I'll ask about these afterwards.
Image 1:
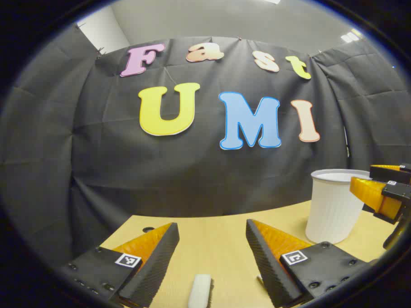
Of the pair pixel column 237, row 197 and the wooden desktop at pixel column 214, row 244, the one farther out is pixel column 237, row 197.
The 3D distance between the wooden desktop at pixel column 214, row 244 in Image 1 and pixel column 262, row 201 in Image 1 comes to 39.5 cm.
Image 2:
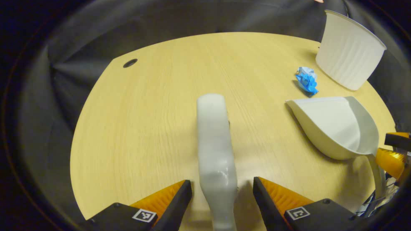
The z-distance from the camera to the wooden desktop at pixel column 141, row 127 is 21.9 cm.
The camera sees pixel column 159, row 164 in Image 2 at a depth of 17.6 cm.
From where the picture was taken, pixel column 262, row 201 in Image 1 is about 69.6 cm away.
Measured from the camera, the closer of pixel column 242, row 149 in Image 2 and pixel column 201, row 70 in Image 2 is pixel column 242, row 149 in Image 2.
